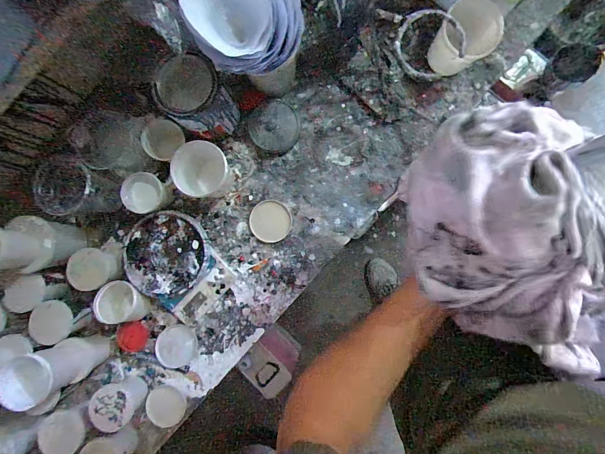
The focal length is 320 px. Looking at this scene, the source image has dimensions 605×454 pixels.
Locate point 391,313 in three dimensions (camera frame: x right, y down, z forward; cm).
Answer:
(16.5, 16.1, 59.8)

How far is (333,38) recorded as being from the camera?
24.08 inches

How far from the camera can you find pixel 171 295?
567 millimetres

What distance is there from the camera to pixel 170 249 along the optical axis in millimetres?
580

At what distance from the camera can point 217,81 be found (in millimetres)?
537

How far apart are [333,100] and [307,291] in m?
0.364

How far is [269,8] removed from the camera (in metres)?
0.427

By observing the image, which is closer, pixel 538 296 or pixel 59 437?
pixel 538 296

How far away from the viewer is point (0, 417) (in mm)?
479

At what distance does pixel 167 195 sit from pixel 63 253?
0.191 m

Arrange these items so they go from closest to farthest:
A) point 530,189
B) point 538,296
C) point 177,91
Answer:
point 530,189, point 538,296, point 177,91

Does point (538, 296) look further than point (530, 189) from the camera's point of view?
Yes

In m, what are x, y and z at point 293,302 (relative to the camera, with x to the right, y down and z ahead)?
(-0.016, 0.140, 0.597)

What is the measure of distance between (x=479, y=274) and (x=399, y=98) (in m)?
0.456

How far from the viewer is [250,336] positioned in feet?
1.948

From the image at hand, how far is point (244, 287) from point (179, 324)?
137mm

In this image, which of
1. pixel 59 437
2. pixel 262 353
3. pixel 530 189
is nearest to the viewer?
pixel 530 189

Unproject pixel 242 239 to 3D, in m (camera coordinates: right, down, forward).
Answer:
(-0.114, 0.023, 0.612)

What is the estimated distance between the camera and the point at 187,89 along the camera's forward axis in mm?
504

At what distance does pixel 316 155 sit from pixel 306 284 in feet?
0.802

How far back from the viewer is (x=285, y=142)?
0.609 meters

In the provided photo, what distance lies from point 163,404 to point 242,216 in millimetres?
366

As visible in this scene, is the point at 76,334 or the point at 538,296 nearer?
the point at 538,296
